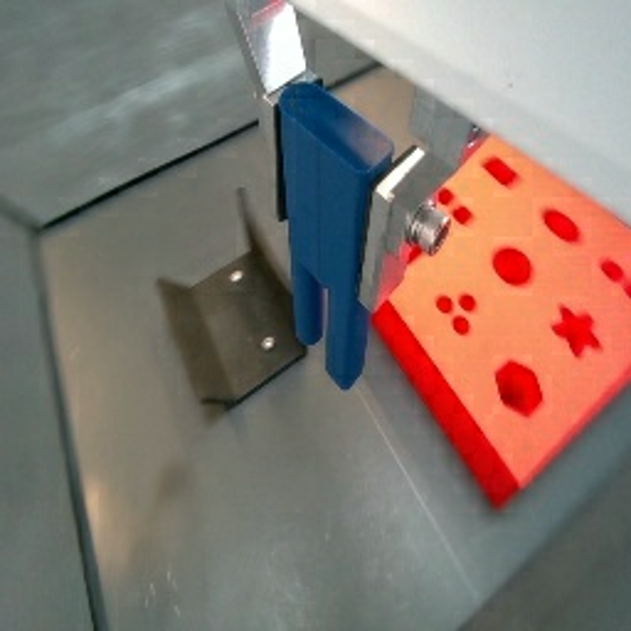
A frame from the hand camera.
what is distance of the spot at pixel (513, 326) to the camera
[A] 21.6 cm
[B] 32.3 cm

B

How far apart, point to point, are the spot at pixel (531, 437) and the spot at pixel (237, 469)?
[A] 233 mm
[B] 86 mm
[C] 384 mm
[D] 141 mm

A

